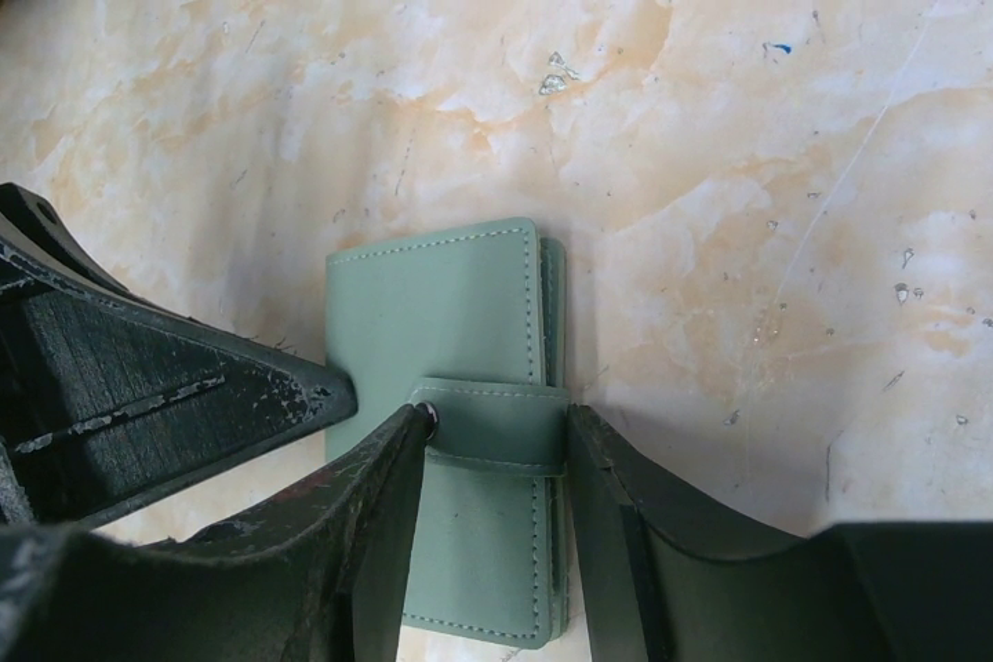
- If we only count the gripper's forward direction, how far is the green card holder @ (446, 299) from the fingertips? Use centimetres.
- 2.9 cm
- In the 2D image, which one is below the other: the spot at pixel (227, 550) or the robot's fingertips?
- The spot at pixel (227, 550)
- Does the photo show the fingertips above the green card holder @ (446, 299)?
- No
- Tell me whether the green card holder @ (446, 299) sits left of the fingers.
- Yes
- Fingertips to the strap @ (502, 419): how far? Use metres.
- 0.005 m
